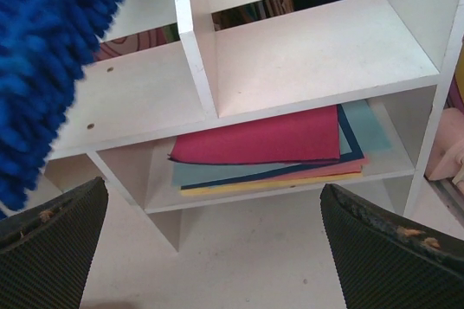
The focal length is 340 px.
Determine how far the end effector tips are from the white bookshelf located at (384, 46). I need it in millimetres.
Looks like 244 mm.
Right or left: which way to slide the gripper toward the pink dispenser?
Looks like right.
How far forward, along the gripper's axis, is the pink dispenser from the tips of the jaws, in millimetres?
Around 204 mm to go.
